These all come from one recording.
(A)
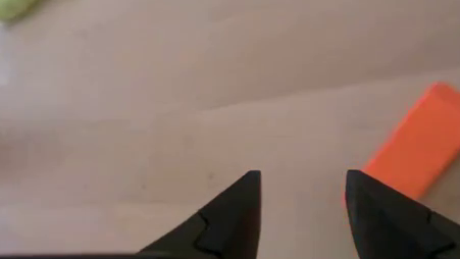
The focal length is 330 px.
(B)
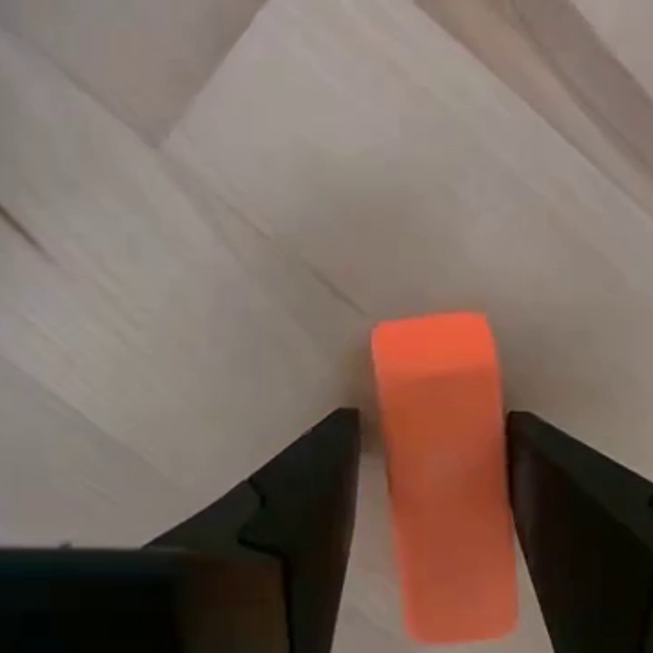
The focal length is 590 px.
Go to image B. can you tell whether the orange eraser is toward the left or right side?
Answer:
right
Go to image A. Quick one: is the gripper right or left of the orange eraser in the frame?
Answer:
left
